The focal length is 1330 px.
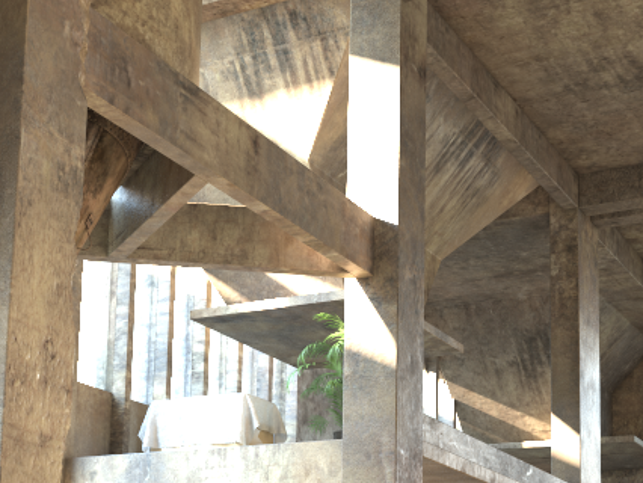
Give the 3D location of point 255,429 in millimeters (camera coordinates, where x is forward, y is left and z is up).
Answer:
(15978, 781, -2258)

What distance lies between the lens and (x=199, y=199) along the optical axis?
58.4ft

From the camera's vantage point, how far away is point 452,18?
55.4 feet

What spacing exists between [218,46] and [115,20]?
244 inches

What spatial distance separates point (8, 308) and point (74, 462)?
8819 mm

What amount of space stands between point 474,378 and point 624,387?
13.5ft

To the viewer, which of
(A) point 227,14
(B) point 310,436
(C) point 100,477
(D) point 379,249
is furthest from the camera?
(B) point 310,436

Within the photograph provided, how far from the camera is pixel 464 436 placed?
53.0ft

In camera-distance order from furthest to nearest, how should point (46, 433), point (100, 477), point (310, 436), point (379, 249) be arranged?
point (310, 436) → point (100, 477) → point (379, 249) → point (46, 433)

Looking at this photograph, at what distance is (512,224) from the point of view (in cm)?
2220

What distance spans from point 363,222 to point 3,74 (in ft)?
22.1

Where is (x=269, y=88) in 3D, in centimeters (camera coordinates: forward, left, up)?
(1689, 66, 185)

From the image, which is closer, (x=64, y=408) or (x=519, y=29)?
(x=64, y=408)

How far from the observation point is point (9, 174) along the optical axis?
306 inches

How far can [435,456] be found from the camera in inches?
575

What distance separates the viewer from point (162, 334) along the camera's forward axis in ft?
60.3

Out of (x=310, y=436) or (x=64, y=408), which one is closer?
(x=64, y=408)

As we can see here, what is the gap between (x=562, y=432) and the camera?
20.5 meters

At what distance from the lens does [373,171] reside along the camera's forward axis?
14.7 meters

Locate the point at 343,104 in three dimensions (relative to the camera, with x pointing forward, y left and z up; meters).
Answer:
(16.90, -0.25, 1.64)

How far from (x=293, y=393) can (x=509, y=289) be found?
229 inches

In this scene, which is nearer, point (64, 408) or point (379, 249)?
point (64, 408)

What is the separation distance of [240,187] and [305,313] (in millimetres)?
5726
